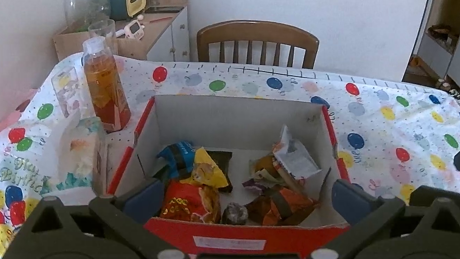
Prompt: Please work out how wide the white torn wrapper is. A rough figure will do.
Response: Roughly 74 millimeters.

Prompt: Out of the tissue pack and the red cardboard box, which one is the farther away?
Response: The tissue pack.

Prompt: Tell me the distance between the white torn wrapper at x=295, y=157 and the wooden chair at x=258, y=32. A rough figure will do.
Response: Roughly 639 millimeters.

